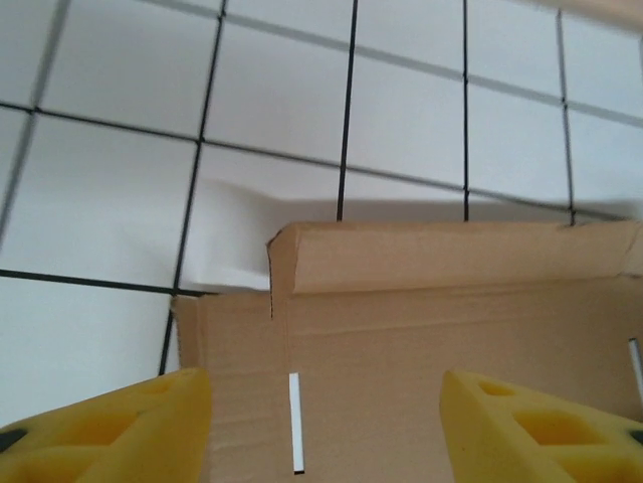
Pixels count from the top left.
i need the depth for the paper box near 452,322

The paper box near 452,322 sits 11.0 in from the camera.

How far would I have to move to get from the white slit near 295,423 to the spot at pixel 342,247 in a straight line?

The Euclidean distance from the white slit near 295,423 to the spot at pixel 342,247 measures 4.4 in.

The spot at pixel 300,113 closer than the white slit near 295,423?

no

